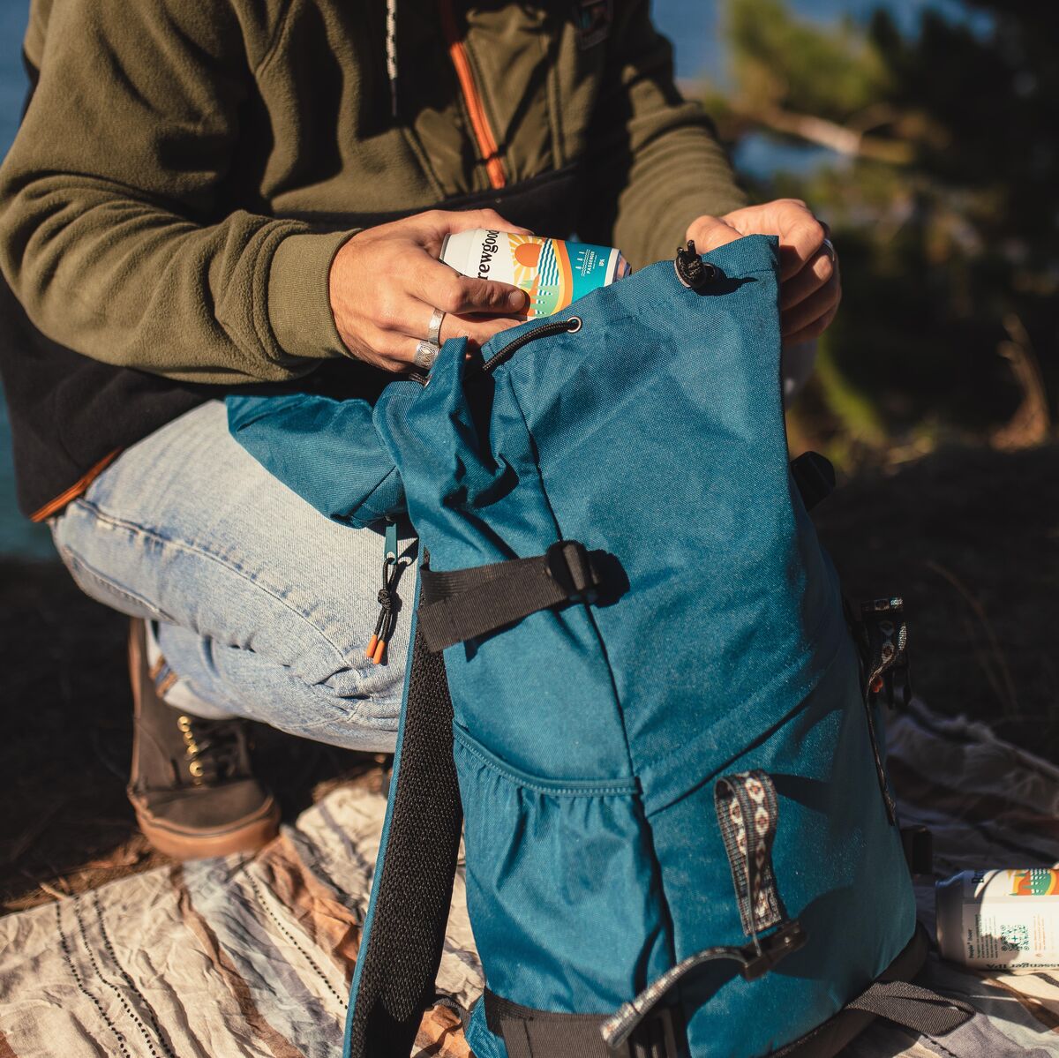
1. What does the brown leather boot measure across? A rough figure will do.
Approximately 10 centimetres.
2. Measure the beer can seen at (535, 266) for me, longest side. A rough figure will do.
Approximately 11 centimetres.
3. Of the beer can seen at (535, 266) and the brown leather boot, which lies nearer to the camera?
The beer can.
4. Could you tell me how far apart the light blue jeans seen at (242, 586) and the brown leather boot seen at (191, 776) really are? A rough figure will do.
Approximately 25 centimetres.
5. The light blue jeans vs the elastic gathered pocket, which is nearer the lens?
The elastic gathered pocket.
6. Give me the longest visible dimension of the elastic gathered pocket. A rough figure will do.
Approximately 18 centimetres.
